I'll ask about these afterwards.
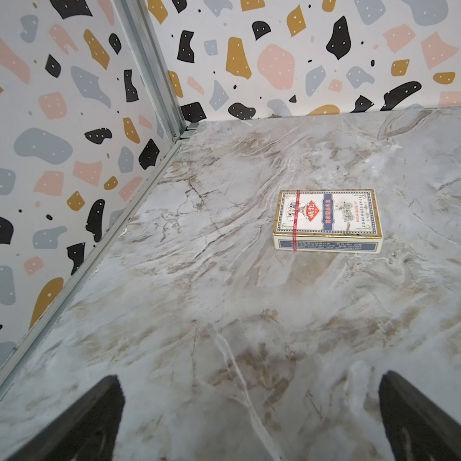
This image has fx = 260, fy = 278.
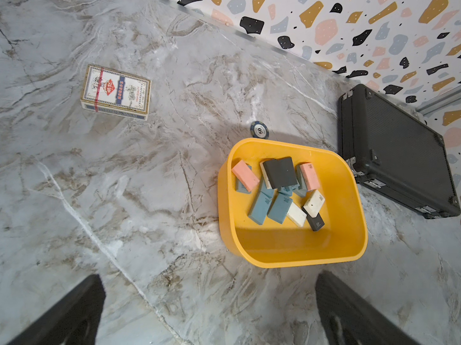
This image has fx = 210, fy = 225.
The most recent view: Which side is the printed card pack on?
Left
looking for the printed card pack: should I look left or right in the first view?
Right
